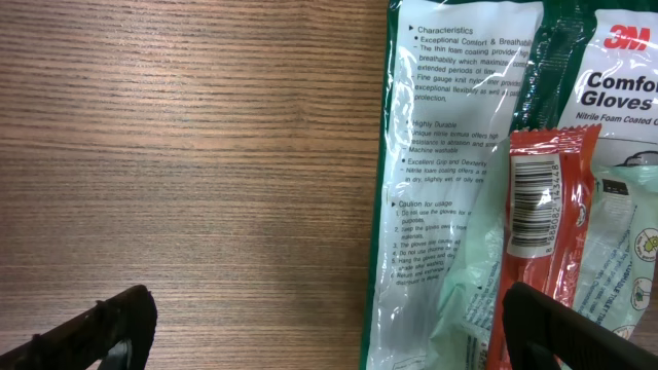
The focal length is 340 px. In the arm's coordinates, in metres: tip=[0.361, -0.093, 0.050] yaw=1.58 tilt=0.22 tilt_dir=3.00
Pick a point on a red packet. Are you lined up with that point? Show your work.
Red packet: pixel (551, 178)
Going straight down, the gripper lands at: (323, 227)
Error right in the image ≈ 0.068 m
Error up in the image ≈ 0.035 m
Image right, in the arm's axes = (cos(yaw), sin(yaw)) = (cos(1.58), sin(1.58)) = (-0.009, 1.000)
Image up, in the arm's axes = (-sin(yaw), cos(yaw)) = (-1.000, -0.009)
Move = error right × image right + error up × image up = 0.068 × (-0.009, 1.000) + 0.035 × (-1.000, -0.009) = (-0.036, 0.068) m
Goal = tip + move = (0.361, -0.093) + (-0.036, 0.068) = (0.325, -0.025) m
Distance to move = √((-0.036)² + 0.068²) = 0.077 m
Lined up (within 0.02 m)? 0.077 ≥ 0.02, so no
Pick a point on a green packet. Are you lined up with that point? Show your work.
Green packet: pixel (613, 289)
Going straight down, the gripper lands at: (323, 227)
Error right in the image ≈ 0.110 m
Error up in the image ≈ -0.011 m
Image right, in the arm's axes = (cos(yaw), sin(yaw)) = (cos(1.58), sin(1.58)) = (-0.009, 1.000)
Image up, in the arm's axes = (-sin(yaw), cos(yaw)) = (-1.000, -0.009)
Move = error right × image right + error up × image up = 0.110 × (-0.009, 1.000) + (-0.011) × (-1.000, -0.009) = (0.010, 0.110) m
Goal = tip + move = (0.361, -0.093) + (0.010, 0.110) = (0.371, 0.017) m
Distance to move = √(0.010² + 0.110²) = 0.110 m
Lined up (within 0.02 m)? 0.110 ≥ 0.02, so no
